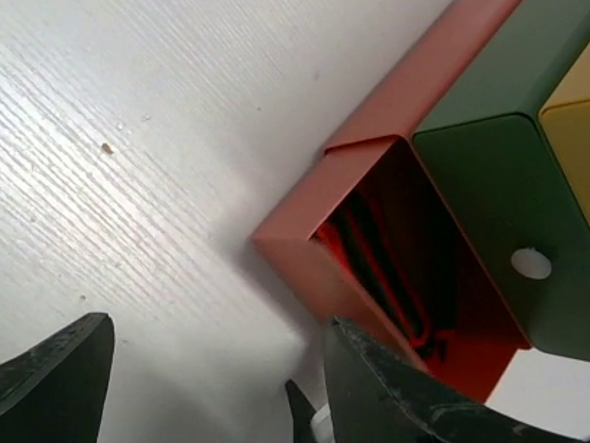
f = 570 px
**Question:** Relative to my fingertips, how far to the side is the green drawer at (483,146)? I need it in millimeters. Reply in plain English.
**Answer:** Best guess: 126 mm to the right.

**Question:** gripper pushed 70 mm where it points... still short of the green drawer at (483,146)? True or false?
**Answer:** true

